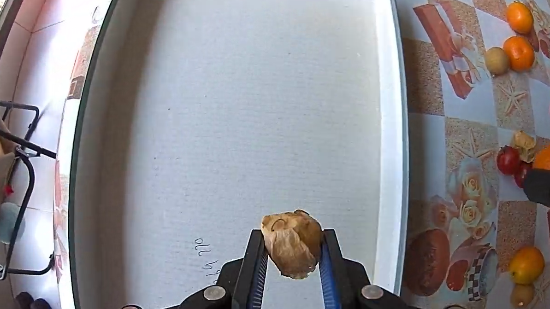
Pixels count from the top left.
What gripper opening do I need for the dry brown husk fruit at [292, 235]?
Options: 3.8 inches | 0.8 inches | 1.8 inches | 0.4 inches

0.8 inches

Which is the far one, the white-lined tray or the dry brown husk fruit at [292, 235]?
Options: the dry brown husk fruit | the white-lined tray

the white-lined tray

